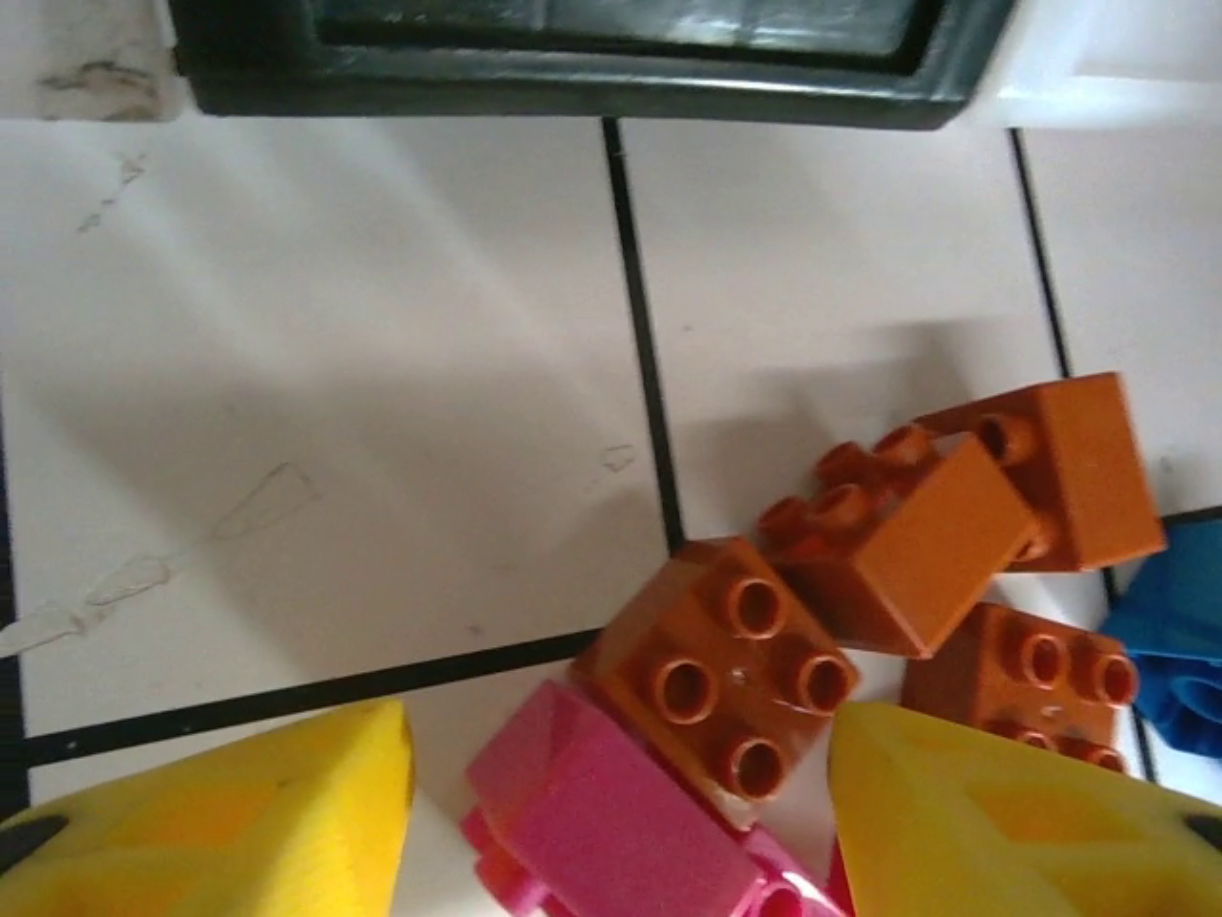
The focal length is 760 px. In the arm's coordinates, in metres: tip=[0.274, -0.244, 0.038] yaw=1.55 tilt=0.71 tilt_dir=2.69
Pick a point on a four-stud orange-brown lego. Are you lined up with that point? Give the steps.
Four-stud orange-brown lego: pixel (726, 660)
Going straight down, the gripper lands at: (618, 738)
Offset right in the image: about 0.021 m
Offset up in the image: about 0.007 m
Image right, in the arm's axes = (cos(yaw), sin(yaw)) = (cos(1.55), sin(1.55)) = (0.021, 1.000)
Image up, in the arm's axes = (-sin(yaw), cos(yaw)) = (-1.000, 0.021)
Move = offset right * image right + offset up * image up = 0.021 * (0.021, 1.000) + 0.007 * (-1.000, 0.021) = (-0.007, 0.021) m
New position = tip + move = (0.274, -0.244) + (-0.007, 0.021) = (0.267, -0.223) m
Length of the move = sqrt((-0.007)^2 + 0.021^2) = 0.022 m
Lined up (within 0.02 m)? 0.022 >= 0.02, so no
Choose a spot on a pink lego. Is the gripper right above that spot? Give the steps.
Pink lego: pixel (611, 812)
Going straight down, the gripper lands at: (618, 738)
Offset right in the image: about -0.001 m
Offset up in the image: about -0.009 m
Image right, in the arm's axes = (cos(yaw), sin(yaw)) = (cos(1.55), sin(1.55)) = (0.021, 1.000)
Image up, in the arm's axes = (-sin(yaw), cos(yaw)) = (-1.000, 0.021)
Move = offset right * image right + offset up * image up = -0.001 * (0.021, 1.000) + (-0.009) * (-1.000, 0.021) = (0.009, -0.001) m
New position = tip + move = (0.274, -0.244) + (0.009, -0.001) = (0.283, -0.245) m
Length of the move = sqrt(0.009^2 + (-0.001)^2) = 0.009 m
Lined up (within 0.02 m)? 0.009 < 0.02, so yes
